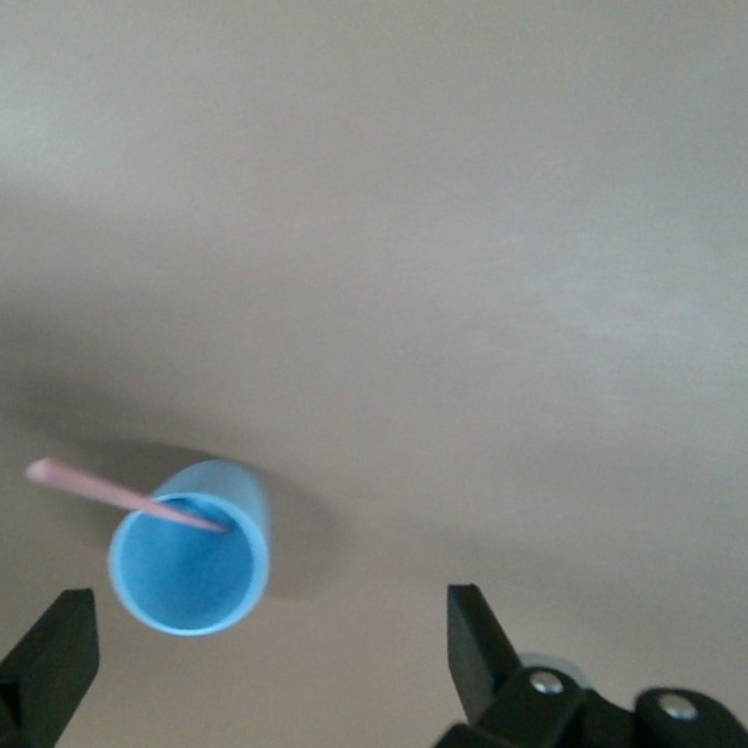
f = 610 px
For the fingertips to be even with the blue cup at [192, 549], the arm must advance 0.200 m.
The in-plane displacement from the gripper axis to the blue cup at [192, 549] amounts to 0.063 m to the left and 0.070 m down.
